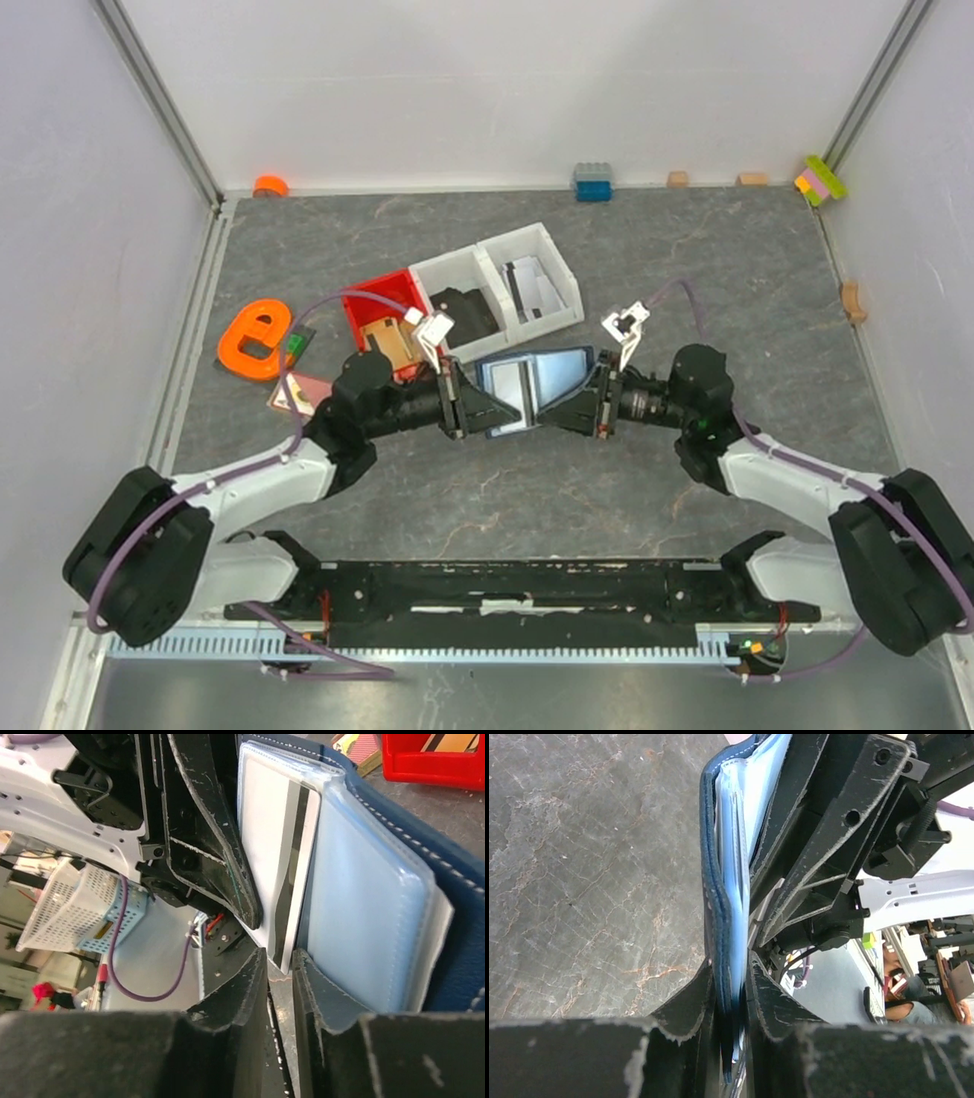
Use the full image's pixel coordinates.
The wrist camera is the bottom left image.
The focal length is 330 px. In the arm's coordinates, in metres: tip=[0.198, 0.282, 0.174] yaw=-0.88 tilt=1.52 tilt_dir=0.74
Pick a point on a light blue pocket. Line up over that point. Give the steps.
Light blue pocket: pixel (364, 908)
Where the gripper would land: (283, 956)
Offset right in the image ≈ 0.055 m
Offset up in the image ≈ -0.014 m, after correcting for the viewing angle (in raw pixels, the point is above the landing spot)
Image right, in the arm's axes = (cos(yaw), sin(yaw)) = (cos(-0.88), sin(-0.88)) = (0.637, -0.771)
Image up, in the arm's axes = (-sin(yaw), cos(yaw)) = (0.771, 0.637)
Move = offset right * image right + offset up * image up = 0.055 * (0.637, -0.771) + (-0.014) * (0.771, 0.637) = (0.024, -0.051) m
Target = tip + move = (0.198, 0.282) + (0.024, -0.051) = (0.222, 0.231) m
Length of the move = sqrt(0.024^2 + (-0.051)^2) = 0.056 m
Lined up before the move (within 0.02 m)? 0.056 >= 0.02, so no
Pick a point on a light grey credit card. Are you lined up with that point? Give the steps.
Light grey credit card: pixel (275, 848)
Where the gripper would land: (283, 956)
Offset right in the image ≈ 0.023 m, after correcting for the viewing angle (in raw pixels, the point is left of the landing spot)
Offset up in the image ≈ 0.031 m
Image right, in the arm's axes = (cos(yaw), sin(yaw)) = (cos(-0.88), sin(-0.88)) = (0.637, -0.771)
Image up, in the arm's axes = (-sin(yaw), cos(yaw)) = (0.771, 0.637)
Move = offset right * image right + offset up * image up = 0.023 * (0.637, -0.771) + 0.031 * (0.771, 0.637) = (0.039, 0.002) m
Target = tip + move = (0.198, 0.282) + (0.039, 0.002) = (0.237, 0.284) m
Length of the move = sqrt(0.039^2 + 0.002^2) = 0.039 m
Lined up (within 0.02 m)? 0.039 >= 0.02, so no
